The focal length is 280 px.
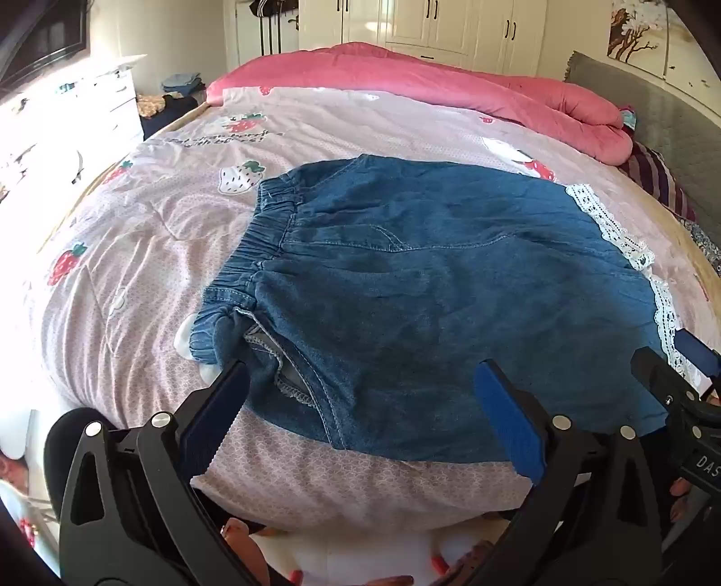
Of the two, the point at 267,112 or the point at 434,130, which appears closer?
the point at 434,130

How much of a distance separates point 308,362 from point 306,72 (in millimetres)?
829

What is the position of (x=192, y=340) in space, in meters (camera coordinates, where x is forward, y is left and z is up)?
(0.157, 0.111, -0.034)

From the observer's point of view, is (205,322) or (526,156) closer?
(205,322)

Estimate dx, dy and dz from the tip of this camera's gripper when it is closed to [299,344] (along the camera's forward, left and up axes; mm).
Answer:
(15, 32, 4)

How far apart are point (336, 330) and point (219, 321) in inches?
2.81

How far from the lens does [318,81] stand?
609mm

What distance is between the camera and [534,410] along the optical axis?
0.068 metres

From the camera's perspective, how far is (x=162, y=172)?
33.2cm

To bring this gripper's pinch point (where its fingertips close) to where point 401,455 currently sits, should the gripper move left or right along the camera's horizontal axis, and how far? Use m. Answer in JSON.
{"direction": "right", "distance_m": 0.023}

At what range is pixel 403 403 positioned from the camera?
0.140 meters

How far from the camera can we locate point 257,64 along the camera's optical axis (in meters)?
0.672

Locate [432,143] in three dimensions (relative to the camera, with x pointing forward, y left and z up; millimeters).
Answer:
(420, -124, 248)

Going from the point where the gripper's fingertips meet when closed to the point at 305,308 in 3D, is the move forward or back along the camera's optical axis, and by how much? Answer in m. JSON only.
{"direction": "forward", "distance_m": 0.039}

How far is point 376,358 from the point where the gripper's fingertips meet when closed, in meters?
0.029

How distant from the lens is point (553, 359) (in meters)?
0.163

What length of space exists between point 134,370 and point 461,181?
1.312ft

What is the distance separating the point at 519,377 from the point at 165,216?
1.269 ft

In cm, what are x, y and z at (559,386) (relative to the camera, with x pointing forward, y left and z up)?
(15.0, -14.2, -7.0)

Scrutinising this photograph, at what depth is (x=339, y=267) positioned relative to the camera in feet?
0.678

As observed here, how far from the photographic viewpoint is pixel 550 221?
287 mm

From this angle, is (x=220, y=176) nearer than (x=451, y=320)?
No

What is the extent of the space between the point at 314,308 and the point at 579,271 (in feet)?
0.836

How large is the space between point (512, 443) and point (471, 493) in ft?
0.369

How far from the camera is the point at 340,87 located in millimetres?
609

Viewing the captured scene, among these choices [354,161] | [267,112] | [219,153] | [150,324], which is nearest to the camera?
[150,324]

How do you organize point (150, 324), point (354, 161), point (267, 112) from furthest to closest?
point (267, 112)
point (354, 161)
point (150, 324)
